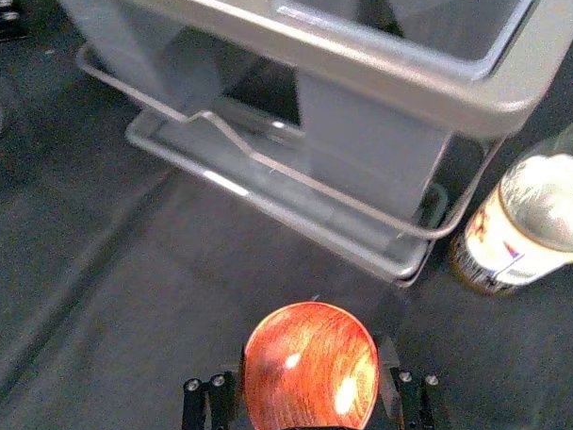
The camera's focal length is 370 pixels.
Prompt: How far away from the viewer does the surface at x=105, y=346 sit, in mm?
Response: 240 mm.

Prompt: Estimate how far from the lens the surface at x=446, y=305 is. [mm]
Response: 223 mm.

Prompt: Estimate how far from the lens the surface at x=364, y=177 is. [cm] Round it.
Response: 17 cm.

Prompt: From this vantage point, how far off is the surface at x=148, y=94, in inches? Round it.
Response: 9 in.

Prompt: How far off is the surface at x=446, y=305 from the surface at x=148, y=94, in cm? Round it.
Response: 22 cm.

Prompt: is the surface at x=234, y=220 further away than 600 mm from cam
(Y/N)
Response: N.

